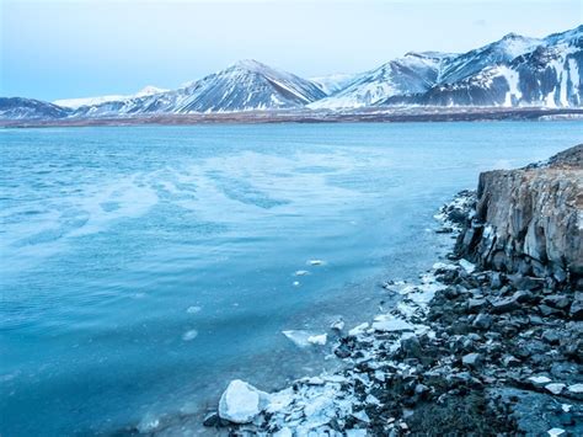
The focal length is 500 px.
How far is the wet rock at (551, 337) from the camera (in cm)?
898.0
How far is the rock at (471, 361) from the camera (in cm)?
849.2
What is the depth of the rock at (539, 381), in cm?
767.6
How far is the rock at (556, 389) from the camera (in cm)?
743.2
